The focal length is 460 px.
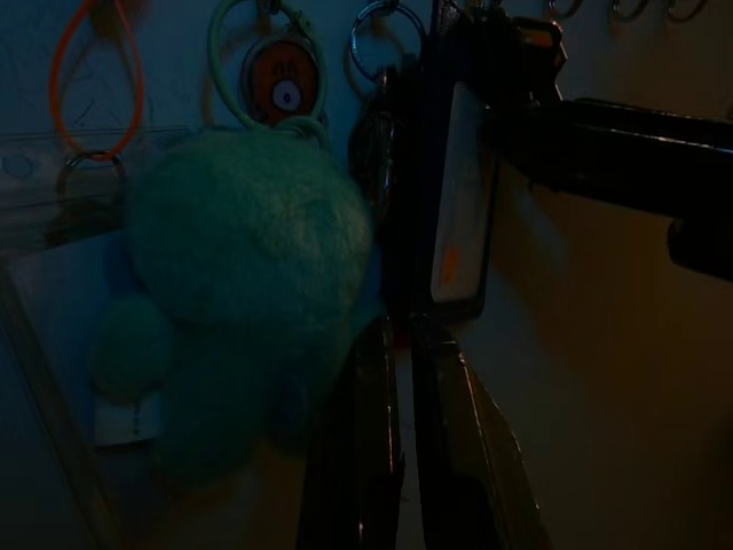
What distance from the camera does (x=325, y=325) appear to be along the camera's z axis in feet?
0.390

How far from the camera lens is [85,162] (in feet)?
0.409

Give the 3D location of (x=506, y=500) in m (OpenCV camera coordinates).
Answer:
(0.019, 0.031, 0.063)

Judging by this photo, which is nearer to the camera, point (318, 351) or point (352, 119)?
point (318, 351)

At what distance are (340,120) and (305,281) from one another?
0.269 ft

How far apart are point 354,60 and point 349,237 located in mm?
82

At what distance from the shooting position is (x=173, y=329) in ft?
0.392

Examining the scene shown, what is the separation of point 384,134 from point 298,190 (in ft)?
0.205

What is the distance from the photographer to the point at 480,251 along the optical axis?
0.197 meters

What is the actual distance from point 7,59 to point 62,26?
1.6 centimetres

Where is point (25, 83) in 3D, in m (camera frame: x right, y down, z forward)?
(-0.089, -0.050, 0.117)

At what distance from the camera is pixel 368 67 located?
0.558 feet

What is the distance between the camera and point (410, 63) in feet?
0.572

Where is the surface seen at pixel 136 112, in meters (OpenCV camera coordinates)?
(-0.066, -0.047, 0.129)

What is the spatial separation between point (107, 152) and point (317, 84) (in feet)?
0.231

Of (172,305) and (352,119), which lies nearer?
(172,305)

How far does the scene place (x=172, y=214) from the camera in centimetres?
11.2

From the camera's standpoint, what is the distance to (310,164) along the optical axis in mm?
122

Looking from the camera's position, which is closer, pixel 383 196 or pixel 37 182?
pixel 37 182

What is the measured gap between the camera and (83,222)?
0.124 metres

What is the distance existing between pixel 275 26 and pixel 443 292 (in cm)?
11.5
